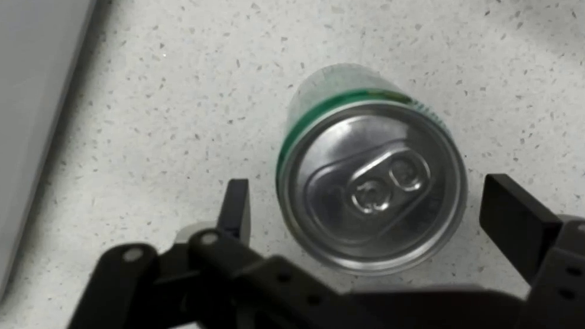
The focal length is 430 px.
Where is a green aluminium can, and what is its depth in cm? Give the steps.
Location: (371, 180)
Edges: (311, 254), (416, 101)
Span in pixels = sqrt((416 - 311)**2 + (254 - 101)**2) = 186 px
Real span ~ 5.6 cm
Distance = focal length * real span / span in pixels = 430 * 5.6 / 186 = 12.9 cm
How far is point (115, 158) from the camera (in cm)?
23.5
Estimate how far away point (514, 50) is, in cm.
21.1
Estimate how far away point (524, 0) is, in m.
0.205
